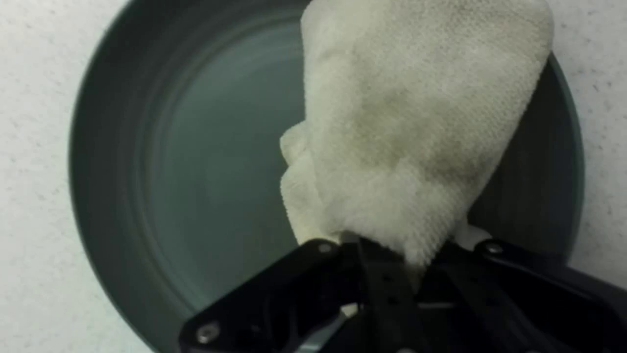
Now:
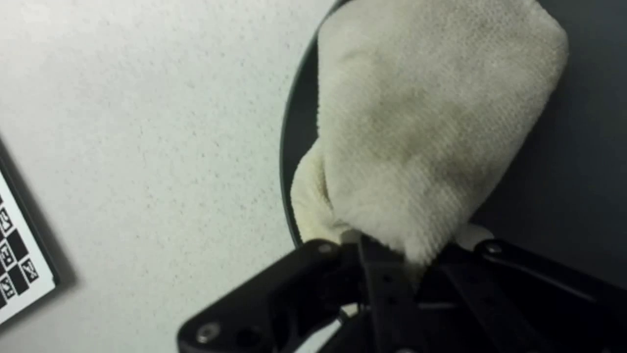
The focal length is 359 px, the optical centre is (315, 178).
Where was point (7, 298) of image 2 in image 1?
out of view
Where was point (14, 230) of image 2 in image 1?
out of view
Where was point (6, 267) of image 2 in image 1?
out of view
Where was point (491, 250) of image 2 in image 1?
on the gripper
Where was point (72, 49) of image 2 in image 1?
out of view
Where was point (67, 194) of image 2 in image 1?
out of view
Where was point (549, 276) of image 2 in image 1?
on the gripper
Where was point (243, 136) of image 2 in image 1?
[46, 117]
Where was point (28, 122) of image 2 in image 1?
out of view
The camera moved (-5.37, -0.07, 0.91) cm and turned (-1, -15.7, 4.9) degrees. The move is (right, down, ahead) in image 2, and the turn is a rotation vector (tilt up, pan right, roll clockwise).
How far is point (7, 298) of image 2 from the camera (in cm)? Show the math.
Same point in image 1: out of view, so can't triangulate
Depth ≈ 41.5 cm
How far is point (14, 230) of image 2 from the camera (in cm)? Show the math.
Same point in image 1: out of view, so can't triangulate
Depth ≈ 38.5 cm
